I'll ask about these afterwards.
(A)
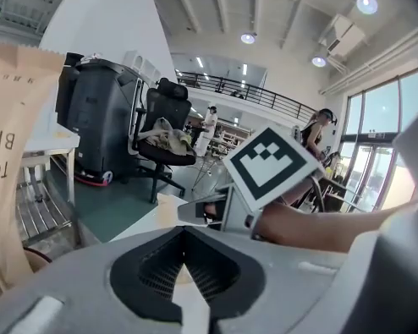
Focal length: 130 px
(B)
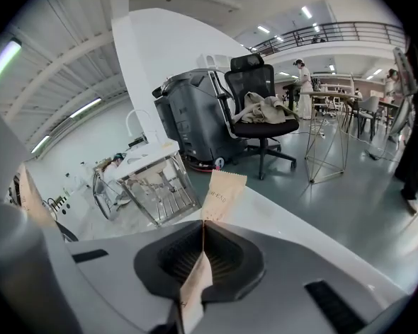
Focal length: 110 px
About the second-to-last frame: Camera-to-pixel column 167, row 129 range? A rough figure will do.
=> About 1.2 m from the camera.
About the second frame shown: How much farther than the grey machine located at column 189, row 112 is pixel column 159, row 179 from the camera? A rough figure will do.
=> Pixel column 159, row 179 is farther by 0.6 m.
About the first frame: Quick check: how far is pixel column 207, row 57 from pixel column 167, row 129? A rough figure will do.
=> approx 6.4 m
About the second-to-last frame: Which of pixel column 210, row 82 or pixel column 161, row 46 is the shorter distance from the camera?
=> pixel column 161, row 46
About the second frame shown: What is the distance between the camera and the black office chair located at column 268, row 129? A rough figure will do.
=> 0.7 m from the camera.
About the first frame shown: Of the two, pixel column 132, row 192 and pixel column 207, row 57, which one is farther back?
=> Pixel column 207, row 57 is further.
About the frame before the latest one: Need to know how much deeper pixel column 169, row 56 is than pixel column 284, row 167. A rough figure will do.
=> Depth difference is 2.7 m.
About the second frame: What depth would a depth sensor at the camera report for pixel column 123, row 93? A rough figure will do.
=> I'd estimate 2.9 m.
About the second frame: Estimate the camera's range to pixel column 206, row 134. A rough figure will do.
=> Depth: 1.0 m.
